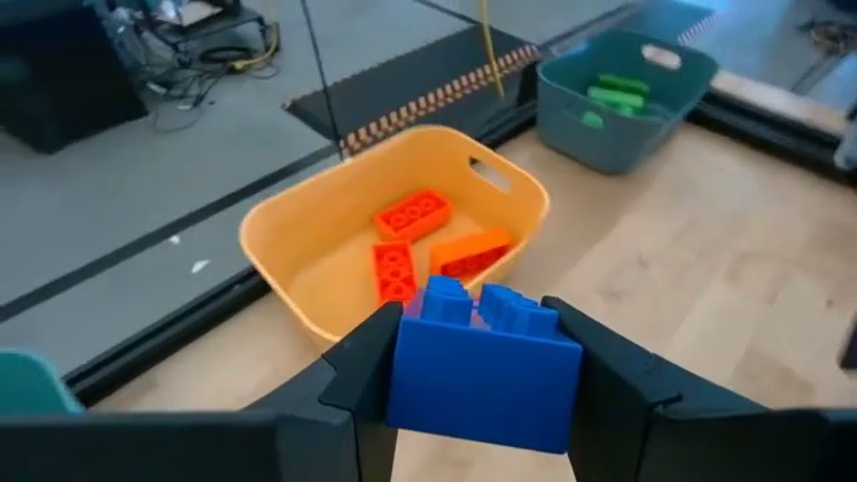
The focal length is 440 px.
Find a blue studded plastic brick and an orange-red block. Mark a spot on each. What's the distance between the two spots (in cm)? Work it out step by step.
Blue studded plastic brick: at (486, 362), depth ≈ 7.7 cm
Orange-red block: at (418, 214), depth ≈ 38.8 cm
Difference across the image ≈ 5.3 cm
Depth difference = 38.8 - 7.7 = 31.1 cm
Straight-line distance = √(difference across the image² + depth difference²) = √(5.3² + 31.1²) = 31.5 cm
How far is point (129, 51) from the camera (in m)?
2.01
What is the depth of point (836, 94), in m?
2.06
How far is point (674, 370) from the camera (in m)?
0.07
